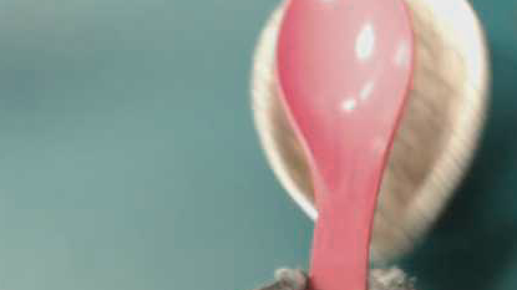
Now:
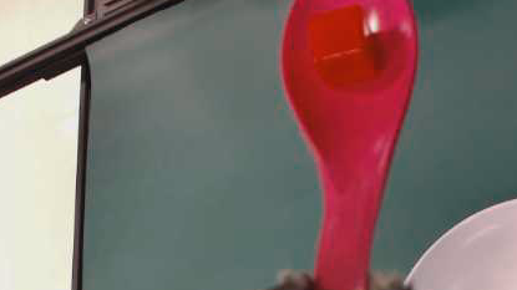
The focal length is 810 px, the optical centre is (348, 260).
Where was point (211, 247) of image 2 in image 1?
out of view
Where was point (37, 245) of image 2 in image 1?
out of view
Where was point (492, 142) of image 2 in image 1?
out of view
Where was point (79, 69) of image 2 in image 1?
out of view
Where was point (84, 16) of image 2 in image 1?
out of view
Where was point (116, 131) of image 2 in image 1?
out of view
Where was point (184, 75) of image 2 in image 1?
out of view
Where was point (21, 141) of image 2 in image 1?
out of view
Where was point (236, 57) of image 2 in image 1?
out of view
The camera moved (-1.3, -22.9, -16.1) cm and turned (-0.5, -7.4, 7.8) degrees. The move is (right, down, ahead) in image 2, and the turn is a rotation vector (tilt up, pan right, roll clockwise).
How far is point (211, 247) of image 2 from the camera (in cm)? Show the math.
Match in image 1: out of view, so can't triangulate
Estimated depth ~ 57.7 cm
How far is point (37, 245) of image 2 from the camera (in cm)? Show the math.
Match in image 1: out of view, so can't triangulate
Estimated depth ~ 69.0 cm
